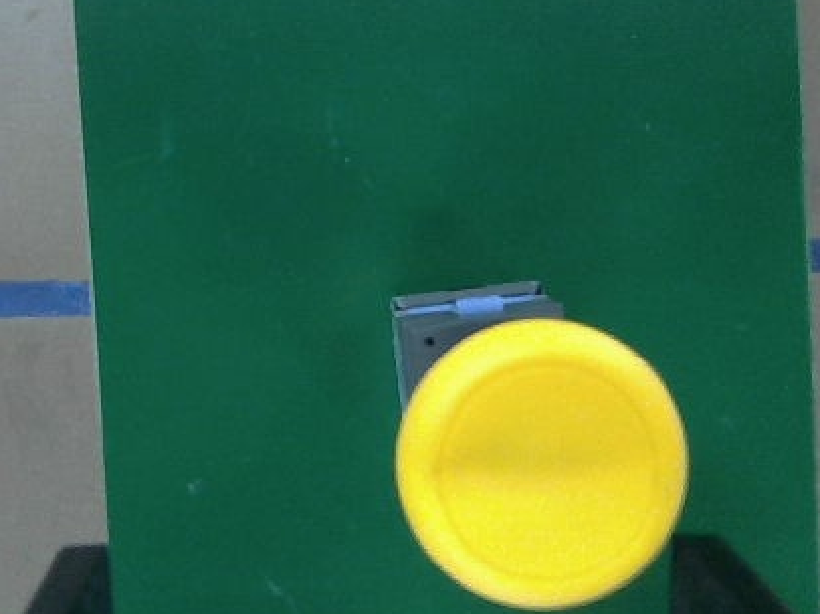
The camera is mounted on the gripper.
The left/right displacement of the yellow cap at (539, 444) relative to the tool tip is 2 centimeters right.
